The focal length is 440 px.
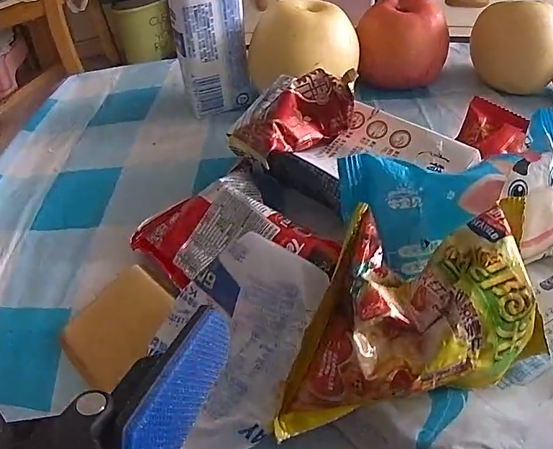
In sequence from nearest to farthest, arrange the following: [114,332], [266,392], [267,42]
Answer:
[266,392], [114,332], [267,42]

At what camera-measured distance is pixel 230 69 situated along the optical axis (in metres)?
0.300

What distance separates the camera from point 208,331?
0.359 feet

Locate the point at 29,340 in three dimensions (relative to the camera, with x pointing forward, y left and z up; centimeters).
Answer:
(19.8, 13.1, -6.0)

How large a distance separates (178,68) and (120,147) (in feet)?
0.410

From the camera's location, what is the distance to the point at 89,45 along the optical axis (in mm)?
1513

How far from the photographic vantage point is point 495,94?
307 millimetres

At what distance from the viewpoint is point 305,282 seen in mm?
152

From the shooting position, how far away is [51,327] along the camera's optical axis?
202 mm

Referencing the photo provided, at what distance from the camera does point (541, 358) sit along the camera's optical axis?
0.468 ft

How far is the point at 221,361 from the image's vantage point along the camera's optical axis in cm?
11.6

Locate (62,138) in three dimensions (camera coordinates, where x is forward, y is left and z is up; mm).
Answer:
(329, 179, 64)

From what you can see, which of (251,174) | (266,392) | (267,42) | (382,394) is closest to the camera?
(382,394)

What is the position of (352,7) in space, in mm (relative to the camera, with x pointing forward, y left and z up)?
(1182, -197, 638)

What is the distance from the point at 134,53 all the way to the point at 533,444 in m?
1.564

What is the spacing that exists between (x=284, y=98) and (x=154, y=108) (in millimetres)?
169

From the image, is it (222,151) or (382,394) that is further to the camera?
(222,151)

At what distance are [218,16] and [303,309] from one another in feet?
0.687

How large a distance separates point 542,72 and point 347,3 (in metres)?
1.043

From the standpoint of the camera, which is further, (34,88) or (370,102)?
(34,88)

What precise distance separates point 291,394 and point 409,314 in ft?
0.150

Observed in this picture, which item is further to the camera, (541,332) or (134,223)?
(134,223)

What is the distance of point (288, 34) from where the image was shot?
268mm
